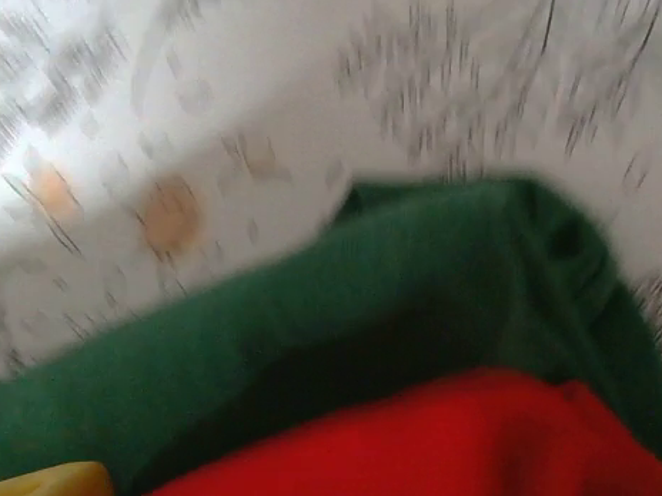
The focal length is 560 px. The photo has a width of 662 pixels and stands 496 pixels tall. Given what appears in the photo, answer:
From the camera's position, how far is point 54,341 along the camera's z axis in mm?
163

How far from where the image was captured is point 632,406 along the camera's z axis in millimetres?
104

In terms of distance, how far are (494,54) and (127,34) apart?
0.096 metres

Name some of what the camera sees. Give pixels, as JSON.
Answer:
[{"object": "dark green t-shirt", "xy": [353, 317]}]

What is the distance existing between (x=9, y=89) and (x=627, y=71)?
0.534 ft

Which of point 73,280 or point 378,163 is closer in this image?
point 378,163

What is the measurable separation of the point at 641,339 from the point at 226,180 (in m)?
0.103

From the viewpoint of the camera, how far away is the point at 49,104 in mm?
163

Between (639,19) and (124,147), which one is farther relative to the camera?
(124,147)

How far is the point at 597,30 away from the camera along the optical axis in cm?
11.4

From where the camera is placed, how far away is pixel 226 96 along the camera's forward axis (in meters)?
0.144

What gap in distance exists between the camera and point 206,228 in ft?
0.480

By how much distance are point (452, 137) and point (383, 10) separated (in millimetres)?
34

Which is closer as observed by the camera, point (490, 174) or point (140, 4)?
point (490, 174)

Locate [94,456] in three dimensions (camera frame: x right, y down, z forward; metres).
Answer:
(-0.041, 0.036, 0.099)

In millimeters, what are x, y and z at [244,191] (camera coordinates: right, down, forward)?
(-21, -14, 142)

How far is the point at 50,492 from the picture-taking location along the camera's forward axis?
82 mm

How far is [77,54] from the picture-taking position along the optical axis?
0.525ft
